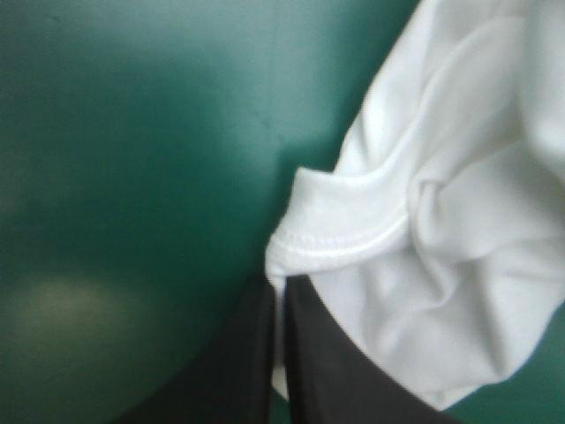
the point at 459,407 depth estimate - 5.7 inches.
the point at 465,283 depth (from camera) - 4.7 inches.
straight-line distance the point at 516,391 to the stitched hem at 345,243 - 3.6 inches.
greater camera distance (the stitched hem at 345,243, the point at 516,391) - The point at 516,391.
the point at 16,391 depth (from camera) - 4.3 inches.
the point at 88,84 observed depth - 3.7 inches.
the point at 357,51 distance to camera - 4.1 inches.
